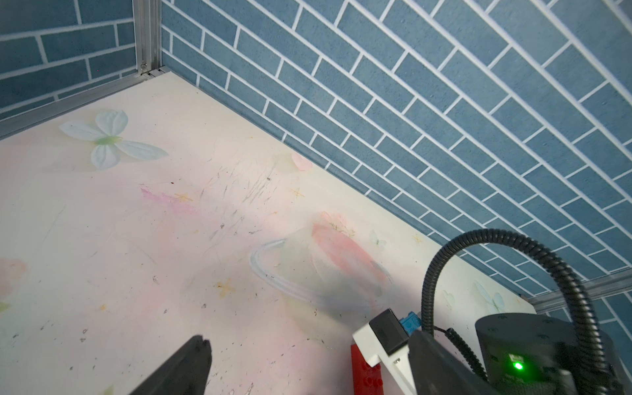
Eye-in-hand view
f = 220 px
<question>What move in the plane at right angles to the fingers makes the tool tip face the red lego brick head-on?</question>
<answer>Right: 7.2 centimetres, then down: 20.3 centimetres.</answer>
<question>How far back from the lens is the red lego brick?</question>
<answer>27.1 centimetres.</answer>
